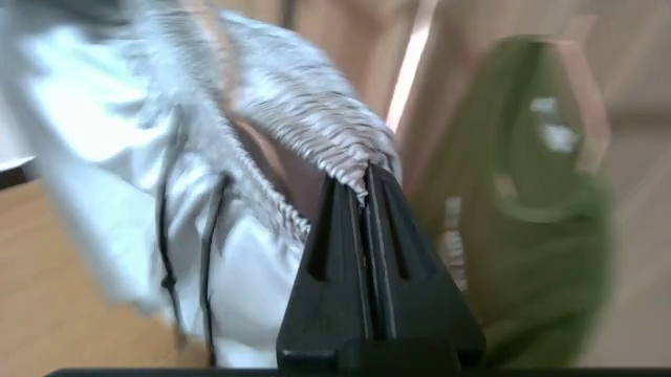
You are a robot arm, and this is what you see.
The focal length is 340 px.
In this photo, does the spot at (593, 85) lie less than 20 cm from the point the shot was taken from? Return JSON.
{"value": false}
